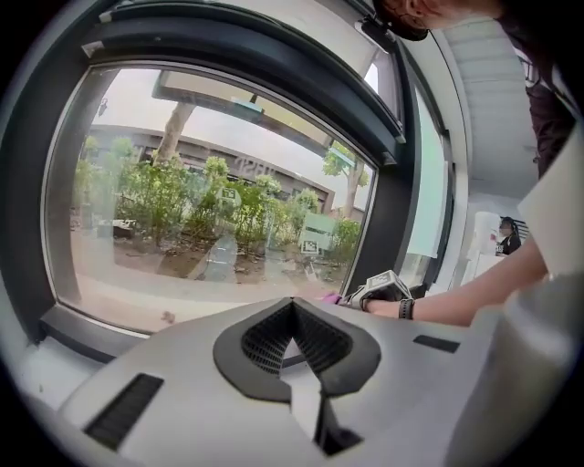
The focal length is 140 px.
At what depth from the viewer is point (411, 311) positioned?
0.18m

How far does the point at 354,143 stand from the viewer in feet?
1.01

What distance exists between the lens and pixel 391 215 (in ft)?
1.15

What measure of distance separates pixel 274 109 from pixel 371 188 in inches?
13.88

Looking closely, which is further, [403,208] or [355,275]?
[355,275]

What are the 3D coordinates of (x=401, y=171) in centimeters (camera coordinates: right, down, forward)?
(32.0, -17.3, 32.0)

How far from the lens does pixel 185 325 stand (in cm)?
5.5

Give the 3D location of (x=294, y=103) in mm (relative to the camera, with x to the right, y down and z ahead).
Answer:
(5, -265, 225)

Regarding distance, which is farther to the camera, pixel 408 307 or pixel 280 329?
pixel 408 307

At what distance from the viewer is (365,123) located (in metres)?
0.23

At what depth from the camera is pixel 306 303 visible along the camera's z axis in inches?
3.70

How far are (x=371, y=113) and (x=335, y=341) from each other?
413mm

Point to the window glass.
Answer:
(201, 211)

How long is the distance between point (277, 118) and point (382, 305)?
0.45 metres

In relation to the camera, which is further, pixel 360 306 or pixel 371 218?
pixel 371 218

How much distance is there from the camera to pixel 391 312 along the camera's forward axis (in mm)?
204

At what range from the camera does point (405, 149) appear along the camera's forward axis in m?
0.30

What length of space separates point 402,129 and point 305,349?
1.755ft
